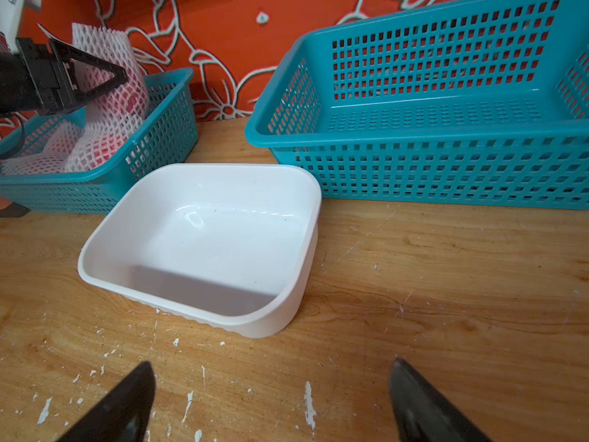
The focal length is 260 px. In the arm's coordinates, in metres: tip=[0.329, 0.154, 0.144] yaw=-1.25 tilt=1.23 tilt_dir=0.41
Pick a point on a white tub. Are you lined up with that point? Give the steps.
White tub: at (207, 241)
Where the gripper would land, going straight down: (319, 430)
Gap right in the picture ≈ -0.122 m
Gap up in the picture ≈ 0.186 m
Picture right, in the arm's axes = (cos(yaw), sin(yaw)) = (cos(-1.25), sin(-1.25)) = (0.315, -0.949)
Picture up, in the arm's axes = (-sin(yaw), cos(yaw)) = (0.949, 0.315)
Move = gap right × picture right + gap up × picture up = -0.122 × (0.315, -0.949) + 0.186 × (0.949, 0.315) = (0.138, 0.174) m
New position = tip + move = (0.329, 0.154) + (0.138, 0.174) = (0.467, 0.328) m
Distance to move = √(0.138² + 0.174²) = 0.222 m
Lined up (within 0.02 m)? 0.222 ≥ 0.02, so no
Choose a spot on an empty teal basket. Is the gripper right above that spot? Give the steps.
Empty teal basket: at (472, 104)
Where the gripper would land, going straight down: (319, 430)
Gap right in the picture ≈ 0.253 m
Gap up in the picture ≈ 0.336 m
Picture right, in the arm's axes = (cos(yaw), sin(yaw)) = (cos(-1.25), sin(-1.25)) = (0.315, -0.949)
Picture up, in the arm's axes = (-sin(yaw), cos(yaw)) = (0.949, 0.315)
Move = gap right × picture right + gap up × picture up = 0.253 × (0.315, -0.949) + 0.336 × (0.949, 0.315) = (0.399, -0.134) m
New position = tip + move = (0.329, 0.154) + (0.399, -0.134) = (0.728, 0.020) m
Distance to move = √(0.399² + (-0.134)²) = 0.421 m
Lined up (within 0.02 m)? 0.421 ≥ 0.02, so no
